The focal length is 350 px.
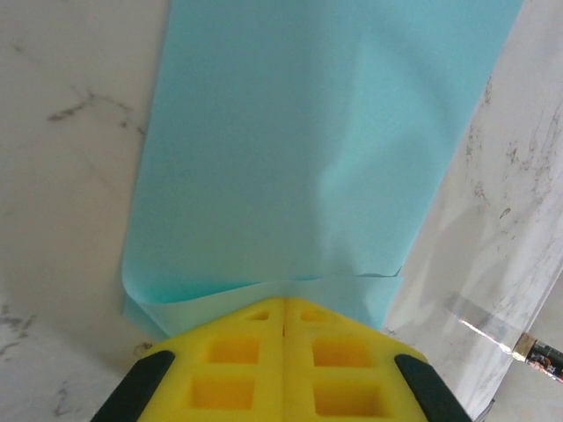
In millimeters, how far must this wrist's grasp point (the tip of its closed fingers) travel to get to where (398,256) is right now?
53

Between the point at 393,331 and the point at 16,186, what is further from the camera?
the point at 393,331

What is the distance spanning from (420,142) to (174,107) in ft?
0.259

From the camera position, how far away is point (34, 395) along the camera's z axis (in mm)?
57

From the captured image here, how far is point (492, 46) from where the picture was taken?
111mm

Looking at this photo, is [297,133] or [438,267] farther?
[438,267]

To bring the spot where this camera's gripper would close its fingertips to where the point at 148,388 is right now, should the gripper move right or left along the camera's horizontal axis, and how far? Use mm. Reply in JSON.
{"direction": "left", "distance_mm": 22}

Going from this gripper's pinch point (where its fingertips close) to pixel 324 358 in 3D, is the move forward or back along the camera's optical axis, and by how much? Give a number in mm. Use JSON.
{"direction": "back", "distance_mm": 24}

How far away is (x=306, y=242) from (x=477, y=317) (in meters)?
0.225

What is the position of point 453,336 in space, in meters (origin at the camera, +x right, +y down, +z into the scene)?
(0.115, 0.084, 0.227)

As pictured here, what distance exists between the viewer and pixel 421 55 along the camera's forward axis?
0.089 meters

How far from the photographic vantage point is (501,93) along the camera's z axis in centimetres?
13.1

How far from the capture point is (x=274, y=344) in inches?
2.61

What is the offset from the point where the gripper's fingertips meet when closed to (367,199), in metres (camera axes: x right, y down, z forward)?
(0.024, -0.033, 0.003)

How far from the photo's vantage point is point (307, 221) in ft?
0.280

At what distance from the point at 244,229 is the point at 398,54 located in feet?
0.185

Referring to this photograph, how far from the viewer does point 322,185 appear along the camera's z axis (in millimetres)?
84

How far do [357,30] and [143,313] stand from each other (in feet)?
0.235

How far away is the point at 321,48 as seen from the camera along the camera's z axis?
68 millimetres

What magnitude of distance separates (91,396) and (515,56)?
16.6cm

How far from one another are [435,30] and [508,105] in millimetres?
74

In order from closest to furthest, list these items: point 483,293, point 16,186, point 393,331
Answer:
point 16,186
point 393,331
point 483,293

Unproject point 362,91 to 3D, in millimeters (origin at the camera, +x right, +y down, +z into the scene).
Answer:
(19, -27, 80)

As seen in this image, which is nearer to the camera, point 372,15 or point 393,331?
point 372,15

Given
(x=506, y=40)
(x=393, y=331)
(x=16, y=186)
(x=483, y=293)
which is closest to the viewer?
(x=16, y=186)

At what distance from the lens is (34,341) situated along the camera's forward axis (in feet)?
0.178

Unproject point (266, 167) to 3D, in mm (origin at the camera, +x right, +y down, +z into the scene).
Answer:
(-3, -9, 71)
